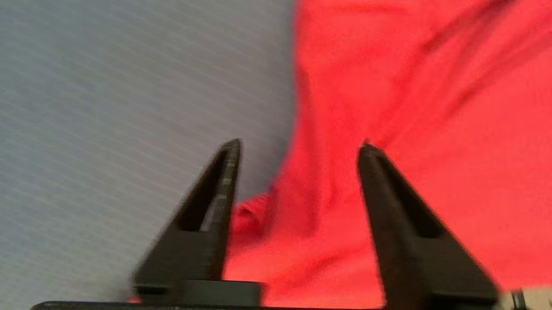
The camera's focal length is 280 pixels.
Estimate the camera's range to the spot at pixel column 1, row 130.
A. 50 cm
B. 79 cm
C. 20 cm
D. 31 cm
C
